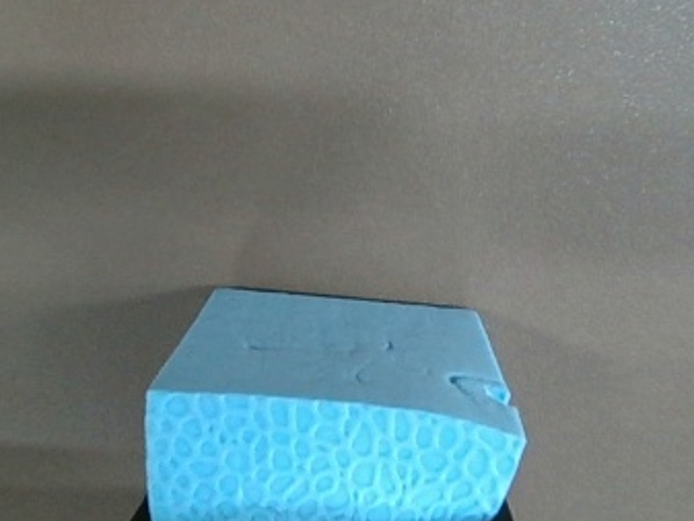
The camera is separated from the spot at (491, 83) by 17.2 centimeters.
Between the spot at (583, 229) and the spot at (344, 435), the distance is 8.3 centimeters.
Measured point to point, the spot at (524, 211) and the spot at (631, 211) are 2.4 centimeters apart.
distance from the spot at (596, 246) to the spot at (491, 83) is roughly 4.4 centimeters
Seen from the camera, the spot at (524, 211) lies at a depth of 17.8 centimeters.
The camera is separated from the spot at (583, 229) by 17.9 centimeters.
